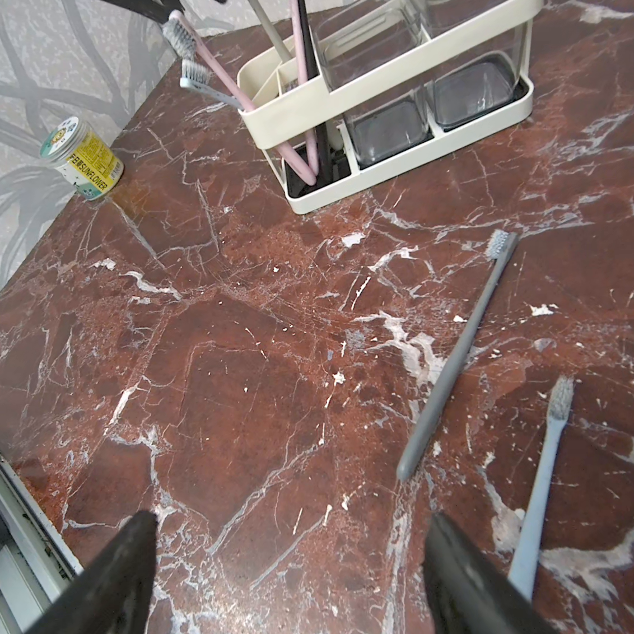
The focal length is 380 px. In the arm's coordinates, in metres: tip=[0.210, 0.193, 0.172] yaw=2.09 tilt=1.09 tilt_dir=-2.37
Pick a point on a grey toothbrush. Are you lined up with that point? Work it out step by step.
Grey toothbrush: at (502, 242)
Spot straight below the gripper: (408, 554)
Offset right in the image ≈ 0.098 m
Offset up in the image ≈ 0.183 m
Image right, in the arm's axes = (cos(yaw), sin(yaw)) = (cos(2.09), sin(2.09)) = (-0.496, 0.868)
Image up, in the arm's axes = (-sin(yaw), cos(yaw)) = (-0.868, -0.496)
Move = offset right * image right + offset up * image up = 0.098 * (-0.496, 0.868) + 0.183 * (-0.868, -0.496) = (-0.207, -0.006) m
Goal = tip + move = (0.210, 0.193) + (-0.207, -0.006) = (0.003, 0.187) m
Distance to move = sqrt((-0.207)^2 + (-0.006)^2) = 0.207 m
Lined up (within 0.02 m)? 0.207 >= 0.02, so no
